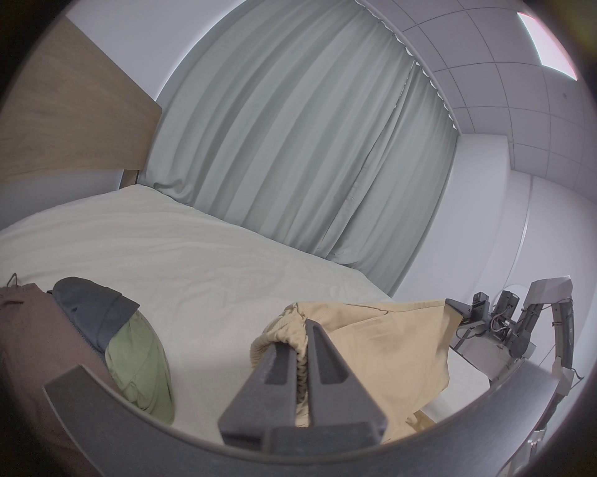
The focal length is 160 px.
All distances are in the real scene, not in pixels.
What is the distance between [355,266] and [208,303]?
145.6 cm

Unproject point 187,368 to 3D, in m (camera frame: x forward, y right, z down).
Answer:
(0.170, -0.166, 0.196)

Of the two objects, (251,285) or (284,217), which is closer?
(251,285)

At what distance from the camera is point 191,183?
34.17 inches

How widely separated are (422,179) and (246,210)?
1843mm

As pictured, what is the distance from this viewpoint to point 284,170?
1030 mm

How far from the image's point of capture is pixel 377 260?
1.642 metres

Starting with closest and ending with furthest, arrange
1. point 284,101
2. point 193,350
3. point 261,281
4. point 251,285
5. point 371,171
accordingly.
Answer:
point 193,350 < point 251,285 < point 261,281 < point 284,101 < point 371,171

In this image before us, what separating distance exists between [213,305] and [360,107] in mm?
1561

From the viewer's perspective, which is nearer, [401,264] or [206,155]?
[206,155]

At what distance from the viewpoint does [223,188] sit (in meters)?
0.961

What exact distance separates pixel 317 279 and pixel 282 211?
22.07 inches

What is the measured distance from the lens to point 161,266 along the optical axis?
1.067 feet

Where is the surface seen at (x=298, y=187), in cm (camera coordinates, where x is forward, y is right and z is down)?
(112.4, -0.1, -36.7)

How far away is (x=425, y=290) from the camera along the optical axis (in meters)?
1.608

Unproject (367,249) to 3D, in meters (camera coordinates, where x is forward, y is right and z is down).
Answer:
(1.490, 0.668, 0.106)

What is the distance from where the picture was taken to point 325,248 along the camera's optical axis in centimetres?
134.9

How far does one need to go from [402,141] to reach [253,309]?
1.766 m

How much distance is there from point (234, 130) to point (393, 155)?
4.319ft

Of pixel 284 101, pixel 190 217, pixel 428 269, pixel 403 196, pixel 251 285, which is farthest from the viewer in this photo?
pixel 428 269

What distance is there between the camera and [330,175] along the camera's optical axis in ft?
3.807

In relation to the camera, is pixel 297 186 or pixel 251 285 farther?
pixel 297 186

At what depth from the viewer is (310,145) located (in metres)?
1.017
